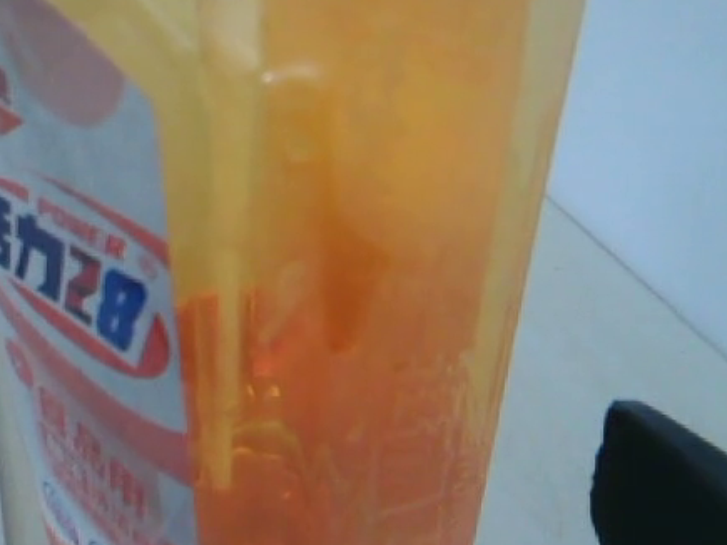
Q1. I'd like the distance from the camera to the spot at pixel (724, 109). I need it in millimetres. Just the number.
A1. 309

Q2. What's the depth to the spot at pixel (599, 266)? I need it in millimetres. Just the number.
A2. 379

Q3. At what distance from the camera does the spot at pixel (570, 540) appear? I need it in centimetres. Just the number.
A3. 26.0

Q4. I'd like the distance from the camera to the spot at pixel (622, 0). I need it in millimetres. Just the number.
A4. 346

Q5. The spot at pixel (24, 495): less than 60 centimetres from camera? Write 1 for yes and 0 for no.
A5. 1

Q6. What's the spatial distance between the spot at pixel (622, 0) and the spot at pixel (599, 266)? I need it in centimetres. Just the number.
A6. 11.4

